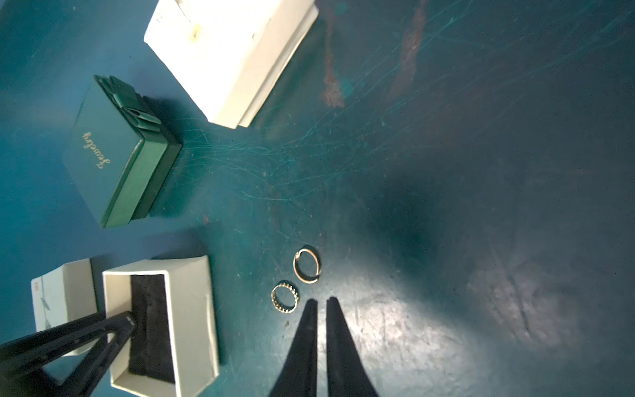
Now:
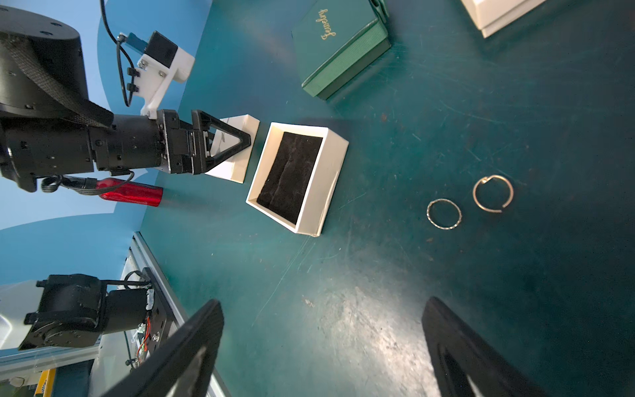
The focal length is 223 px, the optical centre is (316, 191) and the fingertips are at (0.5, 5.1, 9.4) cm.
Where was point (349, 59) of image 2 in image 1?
[140, 180]
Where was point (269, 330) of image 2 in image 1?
out of view
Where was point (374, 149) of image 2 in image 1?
[212, 255]
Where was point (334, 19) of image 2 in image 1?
[102, 144]
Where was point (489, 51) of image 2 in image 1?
[256, 137]
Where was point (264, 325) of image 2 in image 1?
out of view
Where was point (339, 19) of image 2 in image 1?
[107, 144]
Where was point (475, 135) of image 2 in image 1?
[276, 216]
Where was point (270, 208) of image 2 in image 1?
[147, 376]
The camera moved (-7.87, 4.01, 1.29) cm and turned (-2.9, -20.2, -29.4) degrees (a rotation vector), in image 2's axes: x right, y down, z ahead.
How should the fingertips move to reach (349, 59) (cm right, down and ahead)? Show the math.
Same point in image 1: (140, 180)
Lens distortion: small
With the camera's turn undone = (140, 180) rotated by (2.9, 20.2, 29.4) degrees = (264, 118)
Parallax in x = 264 - 349 = -85 px
Pixels from centre = 264 - 316 = -52 px
Depth = (focal length * move right - pixels from centre * move ahead) / parallax = (223 * (-7.87) - (-52) * 1.29) / (-85) = (-1755.01 - (-67.08)) / (-85) = -1687.93 / (-85) = 19.9 cm
Right of the camera: about 2.9 cm
Down from the camera: about -11.0 cm
From the fingertips = (right, down, depth) - fingertips = (2.9, -11.0, 19.9) - (0.5, 5.1, 9.4) = (2.4, -16.1, 10.5) cm
Between the fingers? no
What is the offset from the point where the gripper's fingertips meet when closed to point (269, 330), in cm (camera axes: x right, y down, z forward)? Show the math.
Same point in image 1: out of view, so can't triangulate
Estimated depth: about 21.8 cm
Right of the camera: about -4.7 cm
Down from the camera: about 12.8 cm
From the fingertips = (right, down, depth) - fingertips = (-4.7, 12.8, 21.8) - (0.5, 5.1, 9.4) = (-5.2, 7.7, 12.4) cm
Between the fingers? no
